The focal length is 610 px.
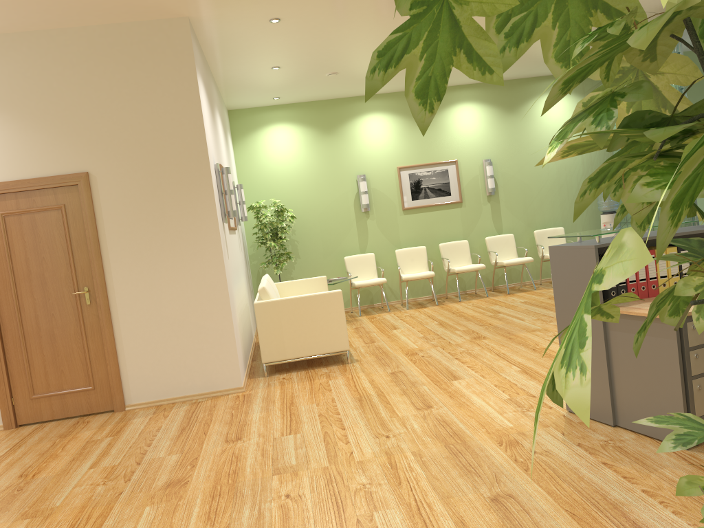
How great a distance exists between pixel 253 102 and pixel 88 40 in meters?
3.92

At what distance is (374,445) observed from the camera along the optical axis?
3793 mm

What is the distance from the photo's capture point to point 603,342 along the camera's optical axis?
354 centimetres

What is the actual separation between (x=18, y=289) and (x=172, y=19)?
269 cm

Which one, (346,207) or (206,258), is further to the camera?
(346,207)

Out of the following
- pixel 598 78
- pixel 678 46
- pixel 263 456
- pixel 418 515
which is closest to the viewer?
pixel 598 78

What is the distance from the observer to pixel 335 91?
908 cm

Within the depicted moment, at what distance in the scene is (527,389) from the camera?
4503 mm

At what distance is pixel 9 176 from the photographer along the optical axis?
520 cm

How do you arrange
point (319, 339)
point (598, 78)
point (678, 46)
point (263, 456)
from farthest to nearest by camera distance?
1. point (678, 46)
2. point (319, 339)
3. point (263, 456)
4. point (598, 78)

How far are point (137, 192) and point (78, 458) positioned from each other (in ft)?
7.39

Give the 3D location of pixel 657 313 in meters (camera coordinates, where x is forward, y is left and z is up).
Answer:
(0.45, -0.23, -0.04)

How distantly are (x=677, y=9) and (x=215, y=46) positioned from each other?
6.45 metres

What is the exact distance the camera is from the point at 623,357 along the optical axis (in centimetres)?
344

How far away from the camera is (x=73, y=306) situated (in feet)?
17.5

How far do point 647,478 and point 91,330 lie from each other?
175 inches

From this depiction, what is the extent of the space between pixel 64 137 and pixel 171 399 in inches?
96.9

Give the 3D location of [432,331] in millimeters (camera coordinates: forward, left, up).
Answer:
(7161, -941, -795)

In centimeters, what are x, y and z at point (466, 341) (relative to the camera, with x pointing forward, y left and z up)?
(640, -120, -81)

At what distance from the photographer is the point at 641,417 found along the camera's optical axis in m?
3.39

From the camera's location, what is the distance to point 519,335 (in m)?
6.33

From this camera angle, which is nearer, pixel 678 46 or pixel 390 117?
pixel 678 46
